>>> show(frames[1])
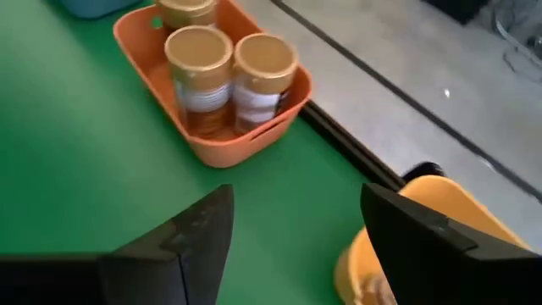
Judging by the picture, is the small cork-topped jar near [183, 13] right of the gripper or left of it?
left

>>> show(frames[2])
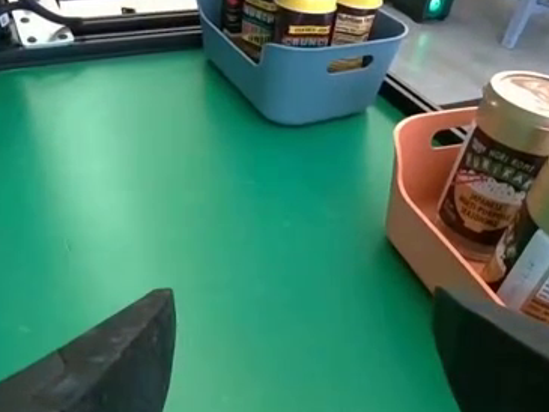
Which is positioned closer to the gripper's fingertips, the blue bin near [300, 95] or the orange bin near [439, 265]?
orange bin

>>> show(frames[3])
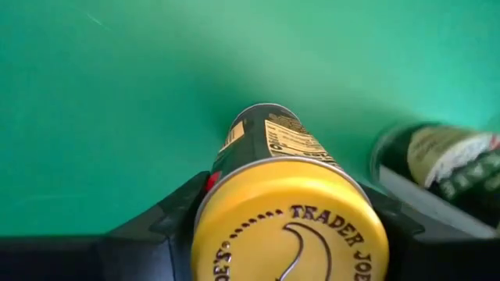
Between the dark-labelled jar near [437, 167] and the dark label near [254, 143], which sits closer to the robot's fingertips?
dark label

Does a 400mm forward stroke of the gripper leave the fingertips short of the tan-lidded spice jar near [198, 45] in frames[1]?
Nope.

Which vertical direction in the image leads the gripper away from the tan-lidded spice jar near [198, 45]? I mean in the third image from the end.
down

